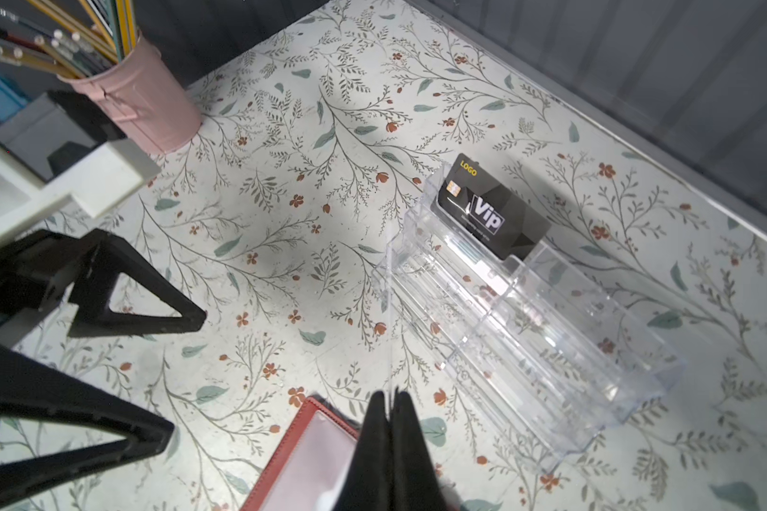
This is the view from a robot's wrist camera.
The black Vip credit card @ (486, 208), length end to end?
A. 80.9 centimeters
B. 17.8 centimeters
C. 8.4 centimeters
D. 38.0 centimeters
C
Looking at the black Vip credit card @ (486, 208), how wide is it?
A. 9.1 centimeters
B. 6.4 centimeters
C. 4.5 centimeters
C
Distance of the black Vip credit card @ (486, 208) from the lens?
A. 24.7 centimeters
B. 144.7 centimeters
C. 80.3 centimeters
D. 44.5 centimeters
A
